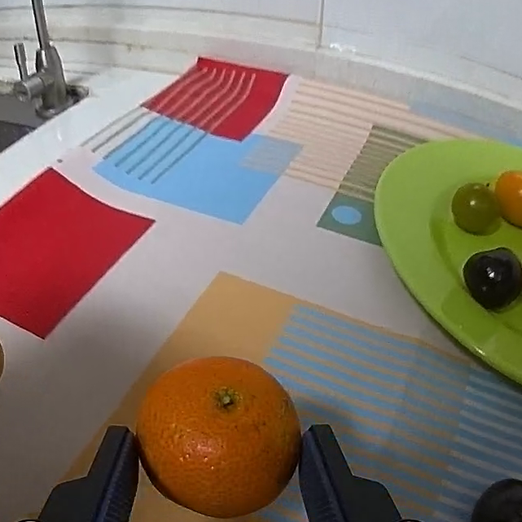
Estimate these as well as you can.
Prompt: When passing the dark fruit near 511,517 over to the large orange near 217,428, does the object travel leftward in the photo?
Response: yes

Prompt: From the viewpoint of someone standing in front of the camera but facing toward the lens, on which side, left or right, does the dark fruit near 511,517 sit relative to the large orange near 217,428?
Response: left

